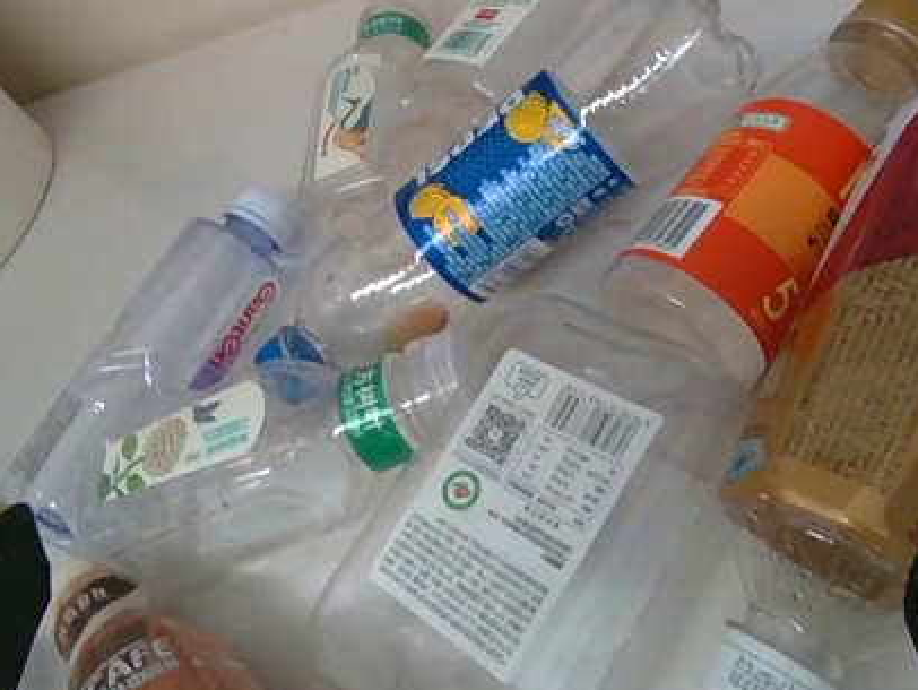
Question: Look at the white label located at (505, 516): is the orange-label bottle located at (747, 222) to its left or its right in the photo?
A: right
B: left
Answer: A

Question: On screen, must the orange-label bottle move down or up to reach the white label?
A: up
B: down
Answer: B

